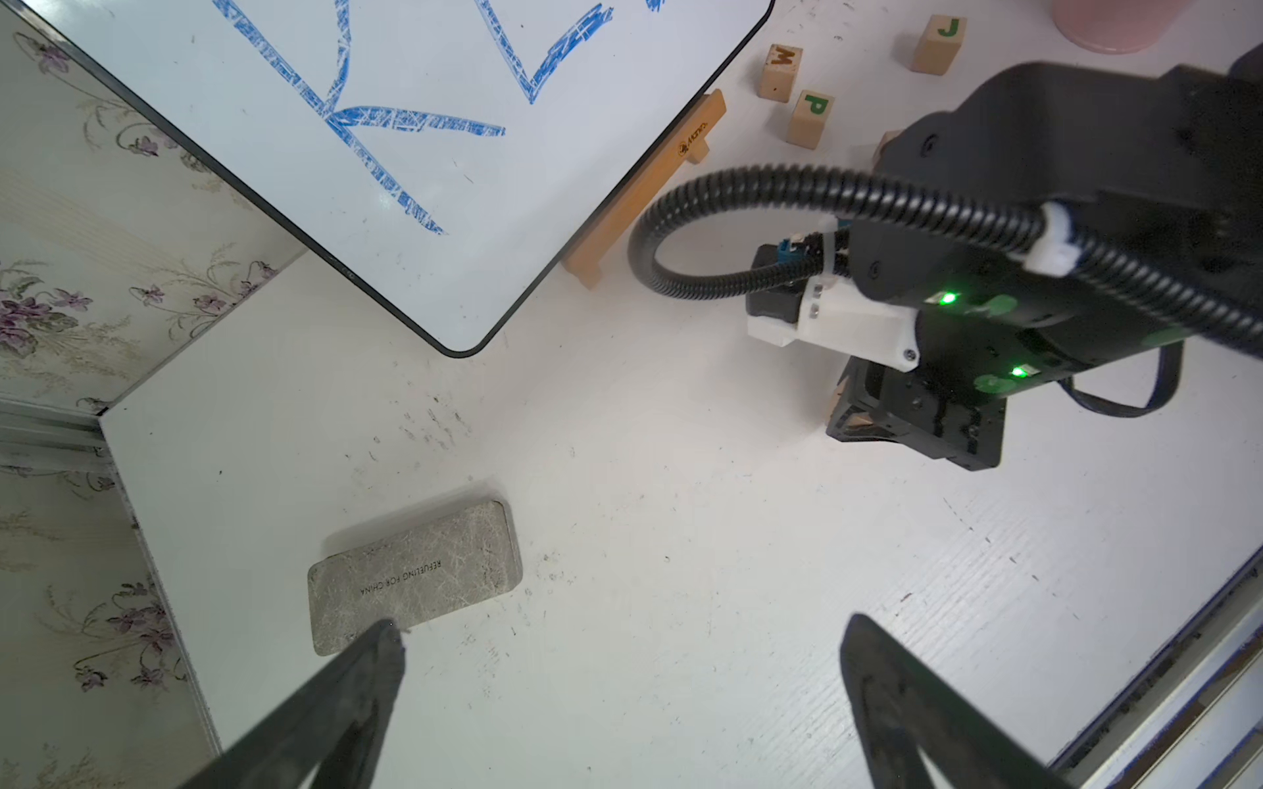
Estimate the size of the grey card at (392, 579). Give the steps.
Physical size ~ 16.8 cm
Opposite edges: (309, 611), (515, 534)
Size in the image = sqrt((515 - 309)**2 + (611 - 534)**2) = 220 px
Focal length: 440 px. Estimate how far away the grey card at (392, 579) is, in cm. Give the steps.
Distance from the camera = focal length * physical size / size in the image = 440 * 16.8 / 220 = 33.6 cm
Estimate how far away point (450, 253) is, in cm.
31.2
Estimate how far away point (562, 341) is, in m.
0.40
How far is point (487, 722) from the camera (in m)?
0.34
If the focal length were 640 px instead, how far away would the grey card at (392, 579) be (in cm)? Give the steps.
Distance from the camera = focal length * physical size / size in the image = 640 * 16.8 / 220 = 48.9 cm
